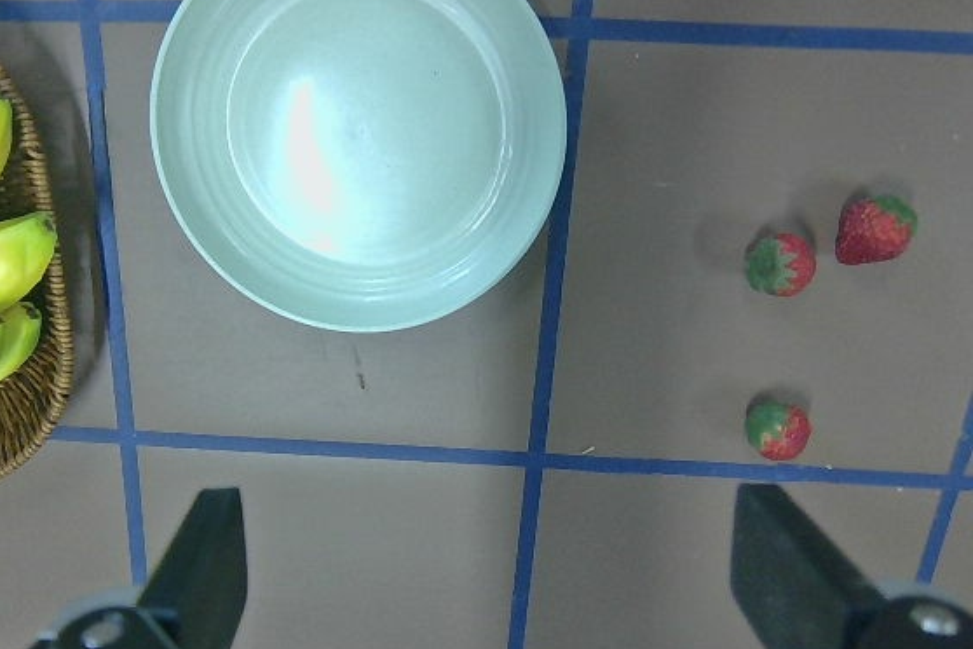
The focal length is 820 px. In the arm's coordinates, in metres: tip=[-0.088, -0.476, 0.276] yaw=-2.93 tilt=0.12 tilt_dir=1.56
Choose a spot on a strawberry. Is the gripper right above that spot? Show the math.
Strawberry: pixel (877, 227)
Spot straight below the gripper: (477, 213)
Offset right in the picture: about 0.190 m
Offset up in the picture: about -0.005 m
Picture right, in the arm's axes = (cos(yaw), sin(yaw)) = (cos(-2.93), sin(-2.93)) = (-0.978, -0.210)
Picture up, in the arm's axes = (-sin(yaw), cos(yaw)) = (0.210, -0.978)
Move = offset right * picture right + offset up * picture up = 0.190 * (-0.978, -0.210) + (-0.005) * (0.210, -0.978) = (-0.187, -0.035) m
Target = tip + move = (-0.088, -0.476) + (-0.187, -0.035) = (-0.275, -0.511) m
Distance to move = sqrt((-0.187)^2 + (-0.035)^2) = 0.190 m
Lined up (within 0.02 m)? 0.190 >= 0.02, so no
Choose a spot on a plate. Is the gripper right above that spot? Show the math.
Plate: pixel (358, 105)
Spot straight below the gripper: (477, 213)
Offset right in the picture: about -0.058 m
Offset up in the picture: about 0.052 m
Picture right, in the arm's axes = (cos(yaw), sin(yaw)) = (cos(-2.93), sin(-2.93)) = (-0.978, -0.210)
Picture up, in the arm's axes = (-sin(yaw), cos(yaw)) = (0.210, -0.978)
Move = offset right * picture right + offset up * picture up = -0.058 * (-0.978, -0.210) + 0.052 * (0.210, -0.978) = (0.068, -0.039) m
Target = tip + move = (-0.088, -0.476) + (0.068, -0.039) = (-0.020, -0.515) m
Distance to move = sqrt(0.068^2 + (-0.039)^2) = 0.078 m
Lined up (within 0.02 m)? 0.078 >= 0.02, so no
